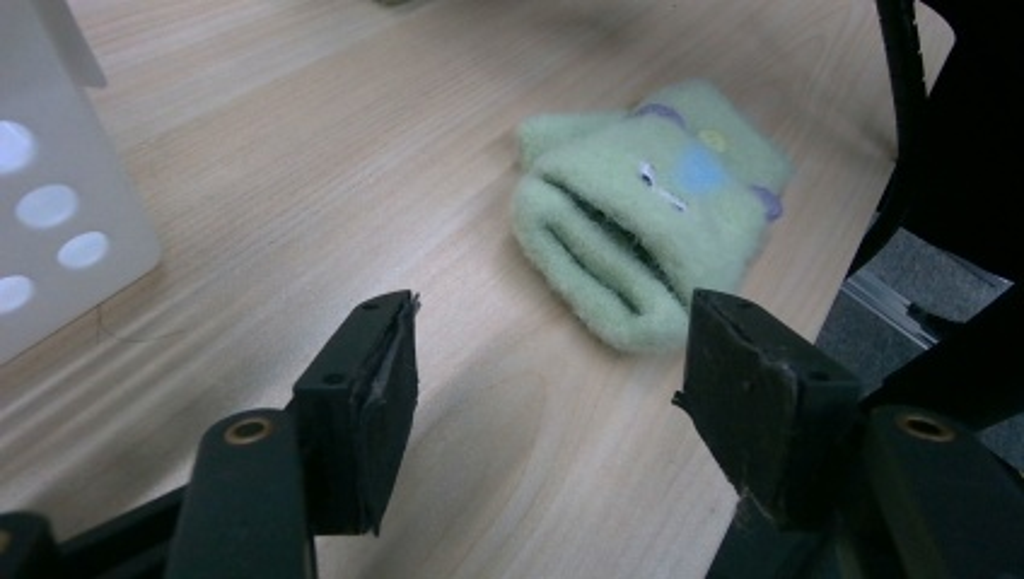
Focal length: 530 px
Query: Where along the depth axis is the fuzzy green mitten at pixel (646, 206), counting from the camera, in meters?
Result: Estimated at 0.143 meters.
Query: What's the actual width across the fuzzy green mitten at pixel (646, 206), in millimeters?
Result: 81 millimeters or so.
